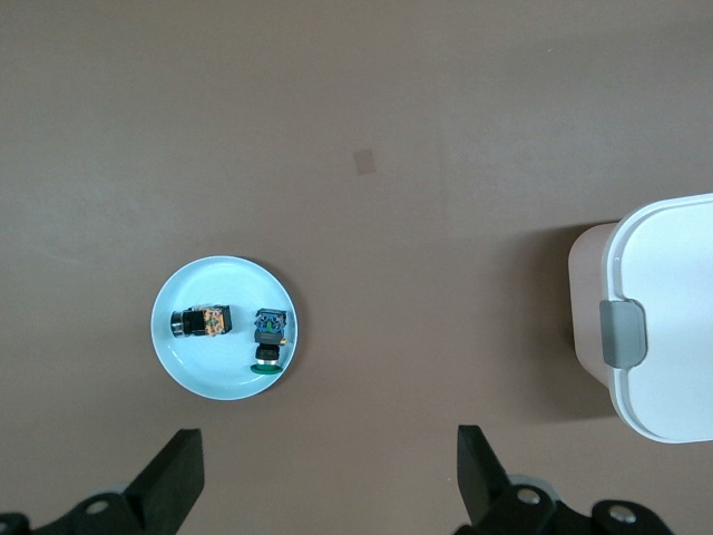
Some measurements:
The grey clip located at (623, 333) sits 0.40m from the camera.
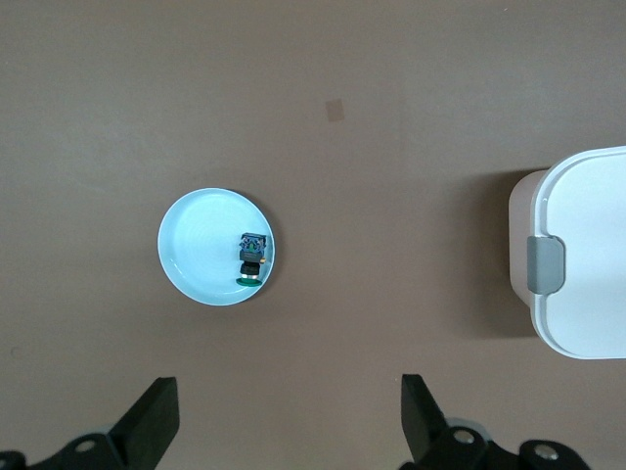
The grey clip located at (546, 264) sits 0.42m from the camera.
